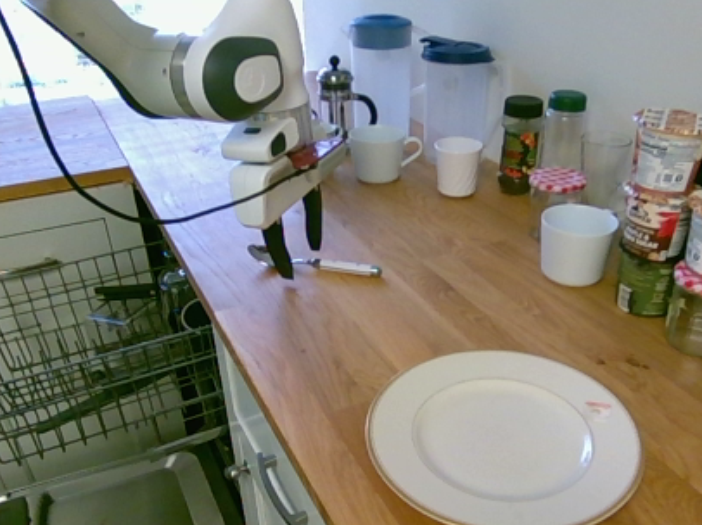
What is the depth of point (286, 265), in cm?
88.0
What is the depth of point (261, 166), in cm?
77.3
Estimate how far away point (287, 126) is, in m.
0.787
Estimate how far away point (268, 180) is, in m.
0.802
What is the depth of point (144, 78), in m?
0.721
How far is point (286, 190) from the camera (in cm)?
83.6
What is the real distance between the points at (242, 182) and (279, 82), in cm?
12.1
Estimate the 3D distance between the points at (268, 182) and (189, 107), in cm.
12.7
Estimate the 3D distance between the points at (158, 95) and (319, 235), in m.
0.297
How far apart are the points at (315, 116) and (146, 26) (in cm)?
24.6
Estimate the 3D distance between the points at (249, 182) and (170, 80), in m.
0.136
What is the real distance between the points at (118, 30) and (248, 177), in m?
0.197
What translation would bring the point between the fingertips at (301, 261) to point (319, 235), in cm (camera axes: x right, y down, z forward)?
2.3, -3.8, 1.5
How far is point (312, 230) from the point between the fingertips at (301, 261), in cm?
4.9
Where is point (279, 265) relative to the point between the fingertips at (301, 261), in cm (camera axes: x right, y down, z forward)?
-2.3, 0.9, -4.9
